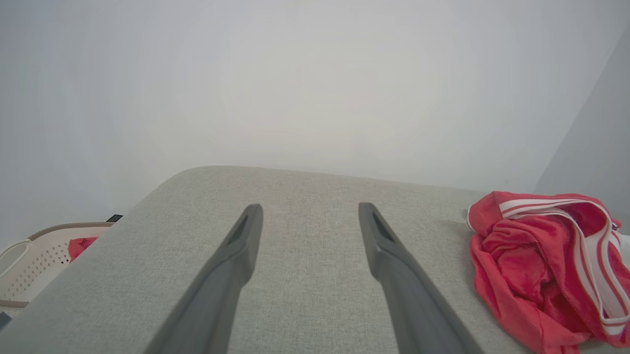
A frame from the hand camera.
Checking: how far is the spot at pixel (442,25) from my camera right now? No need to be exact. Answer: 51 cm
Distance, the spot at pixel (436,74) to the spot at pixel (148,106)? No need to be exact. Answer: 72 cm
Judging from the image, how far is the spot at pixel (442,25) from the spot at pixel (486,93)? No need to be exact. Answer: 21 cm
